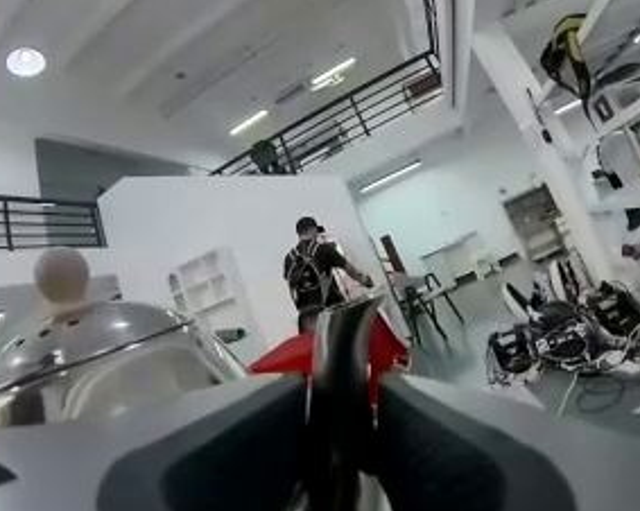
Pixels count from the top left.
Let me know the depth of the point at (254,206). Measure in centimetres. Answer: 422.9 cm
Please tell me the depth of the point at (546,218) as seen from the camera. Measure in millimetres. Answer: 5240 mm
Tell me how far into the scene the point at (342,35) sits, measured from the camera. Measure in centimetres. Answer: 672.4 cm
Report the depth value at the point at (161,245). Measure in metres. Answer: 4.657 m
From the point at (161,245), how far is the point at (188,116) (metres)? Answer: 4.496 m
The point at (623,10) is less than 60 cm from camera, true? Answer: no
